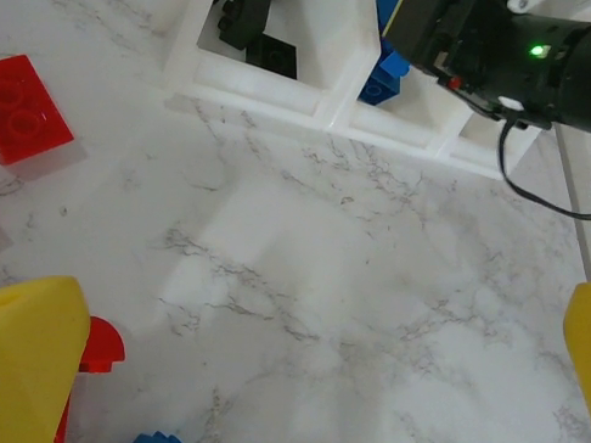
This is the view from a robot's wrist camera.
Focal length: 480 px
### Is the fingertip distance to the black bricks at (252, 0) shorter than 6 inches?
No

